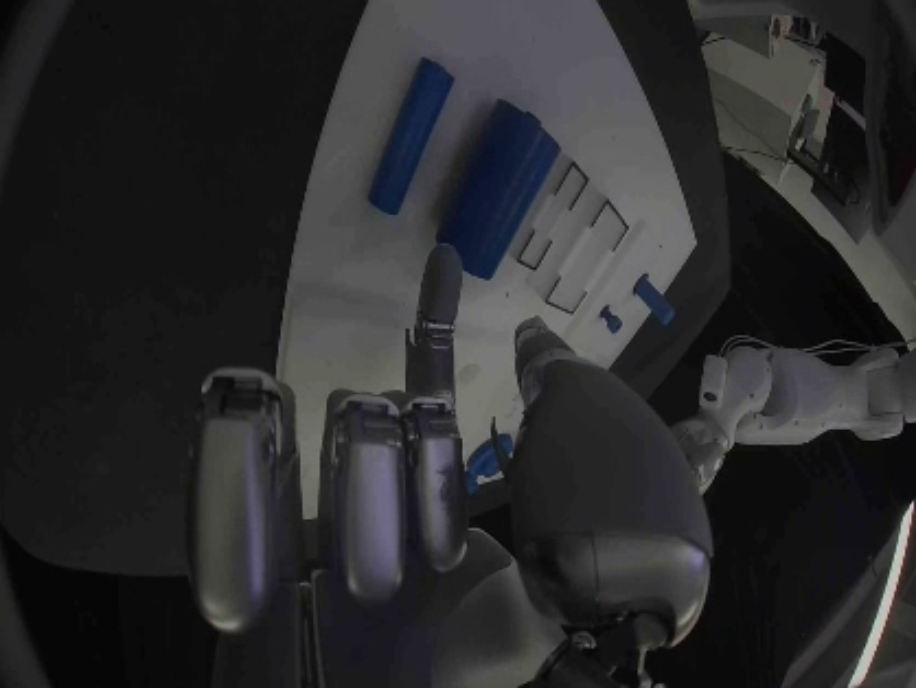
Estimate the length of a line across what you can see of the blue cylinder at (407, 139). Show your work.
Physical size ≈ 5.2 cm
Edge pixels: (379, 209), (439, 63)
Size in pixels = √((439 − 379)² + (209 − 63)²) = 158 px
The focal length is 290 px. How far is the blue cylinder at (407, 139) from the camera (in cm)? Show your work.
Distance from the camera = focal length × physical size / size in pixels = 290 × 5.2 / 158 = 9.5 cm
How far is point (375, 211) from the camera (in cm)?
12.6
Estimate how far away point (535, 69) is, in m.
0.112
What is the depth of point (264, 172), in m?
0.096
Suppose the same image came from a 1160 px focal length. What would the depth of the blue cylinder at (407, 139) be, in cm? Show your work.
Distance from the camera = focal length × physical size / size in pixels = 1160 × 5.2 / 158 = 38.2 cm
